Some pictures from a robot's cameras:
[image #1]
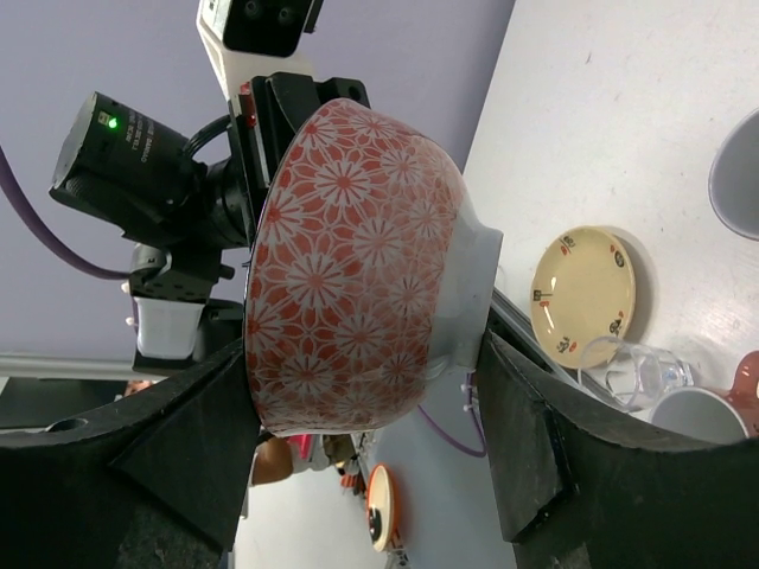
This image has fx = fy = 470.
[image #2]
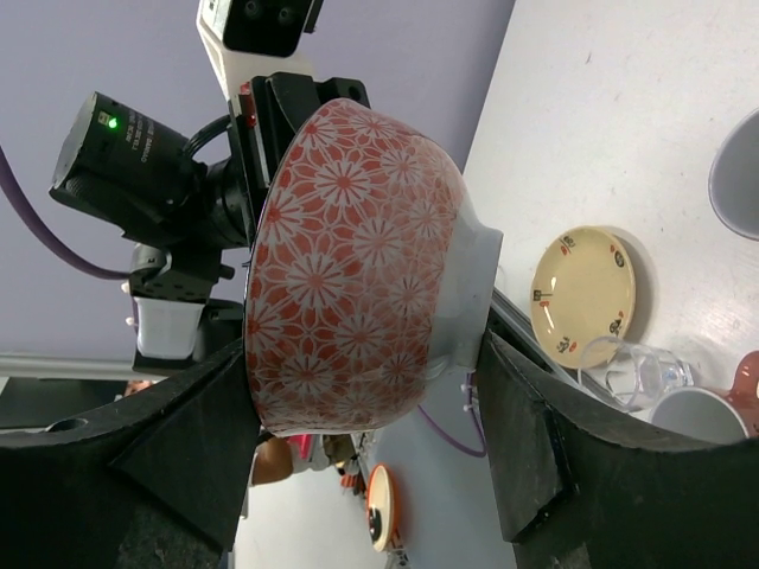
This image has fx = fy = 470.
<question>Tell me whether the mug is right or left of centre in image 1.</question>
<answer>Right</answer>
